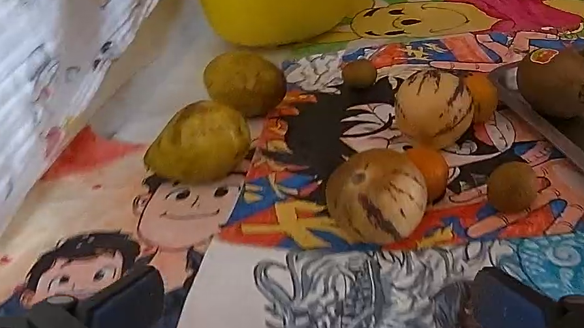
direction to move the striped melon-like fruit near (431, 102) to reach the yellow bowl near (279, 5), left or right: left
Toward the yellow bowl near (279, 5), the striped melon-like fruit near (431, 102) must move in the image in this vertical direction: up.
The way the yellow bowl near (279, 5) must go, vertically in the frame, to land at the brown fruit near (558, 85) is down.
